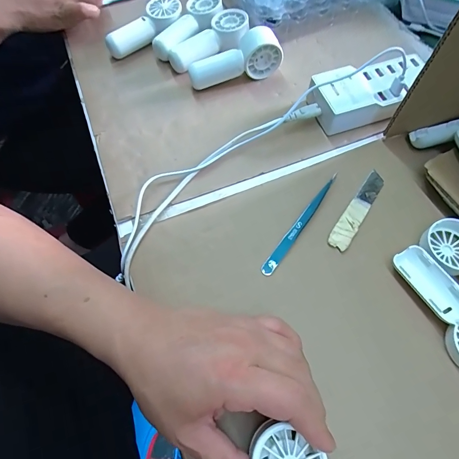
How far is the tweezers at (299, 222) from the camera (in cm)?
30.7
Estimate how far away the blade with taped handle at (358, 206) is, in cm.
31.3
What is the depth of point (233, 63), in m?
0.372
